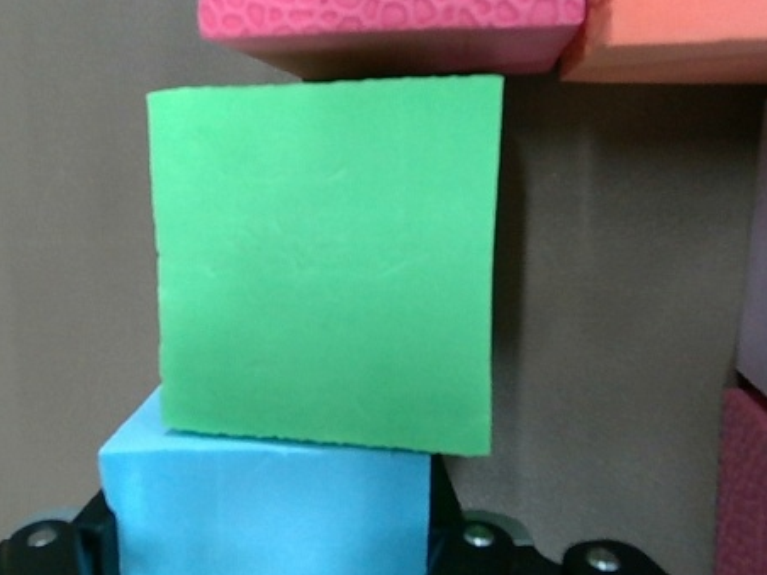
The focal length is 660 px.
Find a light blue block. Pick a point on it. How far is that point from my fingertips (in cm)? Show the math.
Where the fingertips would meet: pixel (286, 496), depth ~ 16.4 cm
Light blue block: pixel (272, 545), depth ~ 11.7 cm
Ahead = object depth - fingertip depth = 11.7 - 16.4 = -4.7 cm
Right of the fingertips ~ 0.0 cm
Down from the fingertips ~ -0.9 cm
Distance = sqrt(ahead**2 + right**2 + down**2) = sqrt((-4.7)**2 + 0.0**2 + (-0.9)**2) = 4.8 cm
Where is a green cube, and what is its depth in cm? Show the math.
Location: (324, 211)
Edges: (325, 83), (325, 441)
Apparent size = 441 - 83 = 358 px
Actual size ~ 6.0 cm
Distance = focal length * actual size / apparent size = 660 * 6.0 / 358 = 11.1 cm
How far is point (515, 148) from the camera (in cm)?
15.5
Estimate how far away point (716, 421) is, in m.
0.15
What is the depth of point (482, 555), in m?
0.11
